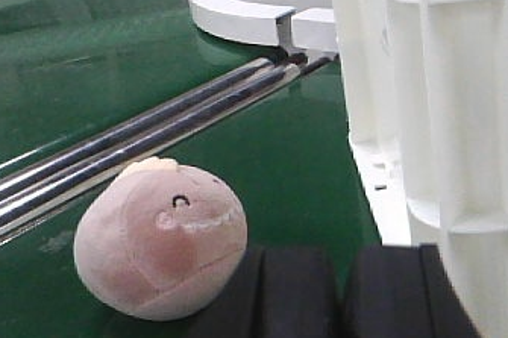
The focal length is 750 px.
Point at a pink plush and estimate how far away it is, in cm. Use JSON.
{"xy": [161, 240], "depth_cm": 35.6}
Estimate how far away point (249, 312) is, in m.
0.094
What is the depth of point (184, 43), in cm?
86.0
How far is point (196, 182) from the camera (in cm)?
37.4
